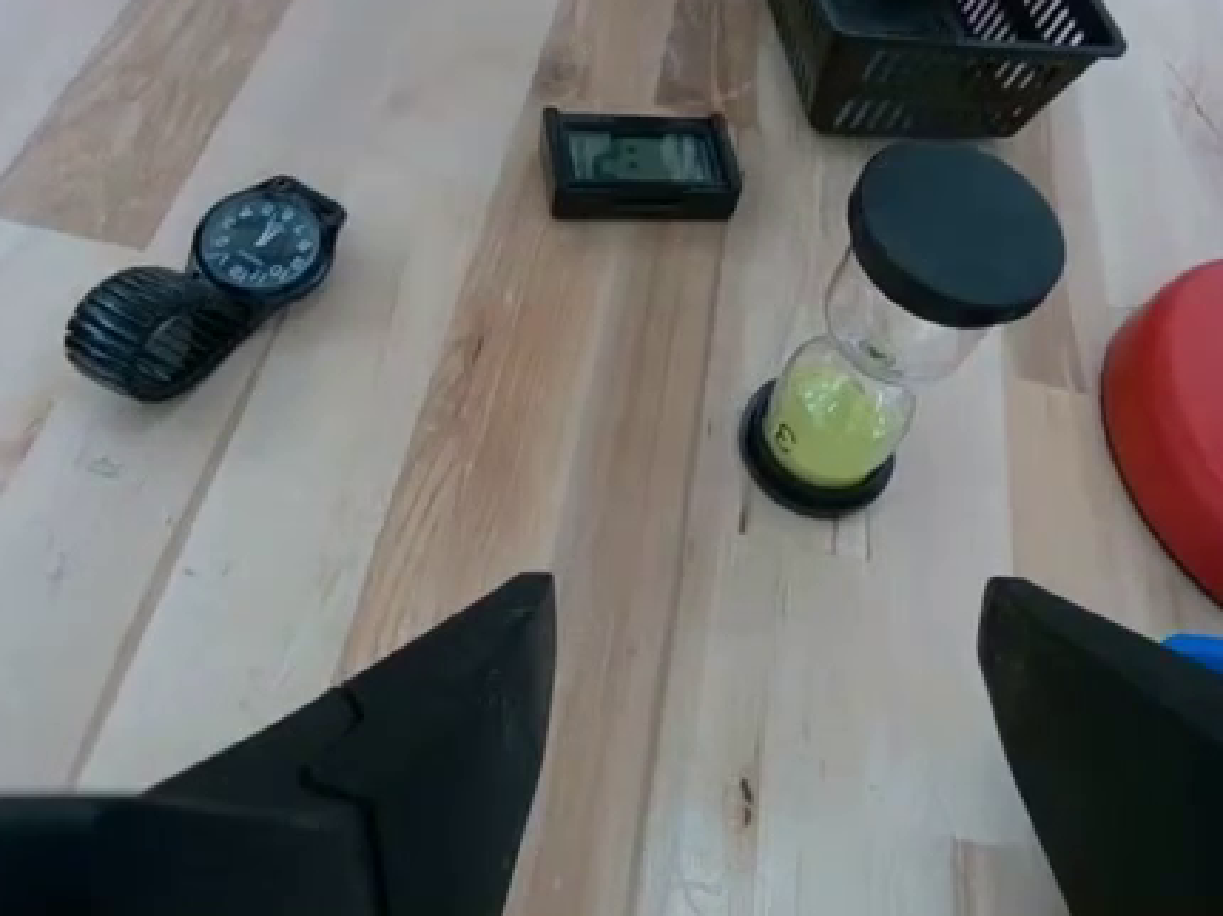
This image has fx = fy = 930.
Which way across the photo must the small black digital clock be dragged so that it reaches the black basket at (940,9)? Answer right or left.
right
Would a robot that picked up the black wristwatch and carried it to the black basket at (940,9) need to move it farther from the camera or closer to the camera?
farther
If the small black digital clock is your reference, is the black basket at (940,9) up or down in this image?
up
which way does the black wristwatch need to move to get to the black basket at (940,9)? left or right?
right
